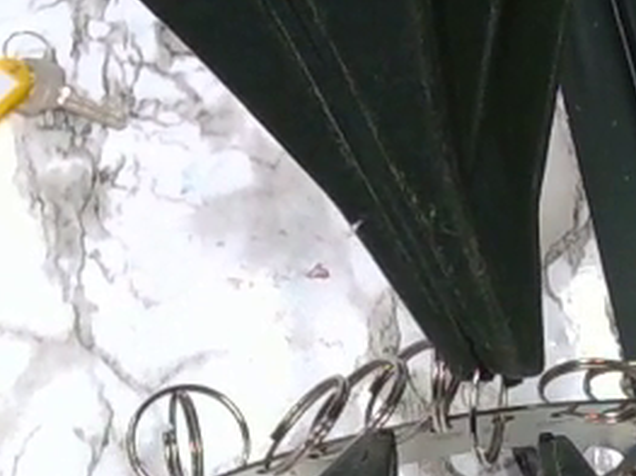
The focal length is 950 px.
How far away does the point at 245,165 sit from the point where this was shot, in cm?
39.5 cm
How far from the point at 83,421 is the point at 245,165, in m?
0.116 m
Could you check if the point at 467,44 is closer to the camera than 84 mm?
no
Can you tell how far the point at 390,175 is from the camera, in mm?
130 mm
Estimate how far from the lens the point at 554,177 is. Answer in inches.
14.8 in
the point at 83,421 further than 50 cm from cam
no
